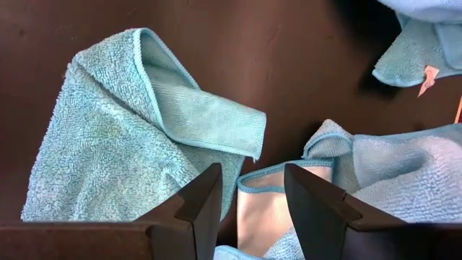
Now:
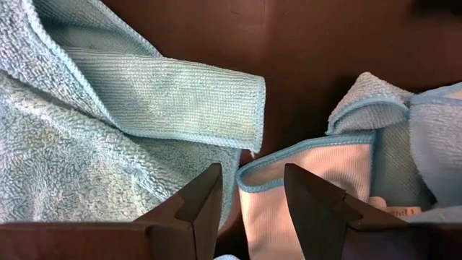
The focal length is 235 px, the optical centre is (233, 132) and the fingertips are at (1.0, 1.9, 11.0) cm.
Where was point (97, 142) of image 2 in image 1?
[148, 139]
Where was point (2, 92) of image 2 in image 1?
[96, 96]
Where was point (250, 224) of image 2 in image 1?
[242, 222]
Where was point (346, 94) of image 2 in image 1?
[315, 132]
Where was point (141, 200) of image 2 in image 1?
[166, 189]
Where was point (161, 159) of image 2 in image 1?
[188, 159]
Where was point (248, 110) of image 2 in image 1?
[254, 131]
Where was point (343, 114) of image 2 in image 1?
[313, 143]
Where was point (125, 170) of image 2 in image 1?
[160, 163]
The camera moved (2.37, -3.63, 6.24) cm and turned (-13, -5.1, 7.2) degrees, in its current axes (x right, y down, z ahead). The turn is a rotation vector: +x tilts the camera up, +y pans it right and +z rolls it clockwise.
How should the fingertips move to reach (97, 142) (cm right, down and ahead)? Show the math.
Same point in image 1: (148, 139)
Lens distortion: small
Corrected for the turn = (148, 139) rotated by (13, 5.1, -7.2) degrees = (168, 95)
Disparity in x = 168 − 97 = 71 px
Pixels from centre = 168 − 233 = -65 px
Depth = (focal length × move right − pixels from centre × move ahead) ÷ disparity = (235 × 2.37 − (-65) × 6.24) ÷ 71 = (556.95 − (-405.6)) ÷ 71 = 962.55 ÷ 71 = 13.6 cm
Right of the camera = (x − centre x) × depth ÷ focal length = (97 − 233) × 13.6 ÷ 235 = -7.9 cm
Down from the camera = (y − centre y) × depth ÷ focal length = (142 − 132) × 13.6 ÷ 235 = 0.6 cm
Offset = (right, down, depth) − fingertips = (-7.9, 0.6, 13.6) − (1.0, 1.9, 11.0) = (-8.9, -1.3, 2.6) cm
If I closed now, would that point be between the fingertips? no
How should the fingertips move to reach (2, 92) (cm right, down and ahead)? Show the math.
Same point in image 1: (96, 96)
Lens distortion: small
Corrected for the turn = (96, 96) rotated by (13, 5.1, -7.2) degrees = (110, 59)
Disparity in x = 110 − 2 = 108 px
Pixels from centre = 110 − 233 = -123 px
Depth = (focal length × move right − pixels from centre × move ahead) ÷ disparity = (235 × 2.37 − (-123) × 6.24) ÷ 108 = (556.95 − (-767.52)) ÷ 108 = 1324.47 ÷ 108 = 12.3 cm
Right of the camera = (x − centre x) × depth ÷ focal length = (2 − 233) × 12.3 ÷ 235 = -12.1 cm
Down from the camera = (y − centre y) × depth ÷ focal length = (92 − 132) × 12.3 ÷ 235 = -2.1 cm
Offset = (right, down, depth) − fingertips = (-12.1, -2.1, 12.3) − (1.0, 1.9, 11.0) = (-13.1, -4.0, 1.3) cm
If I closed now, would that point be between the fingertips? no
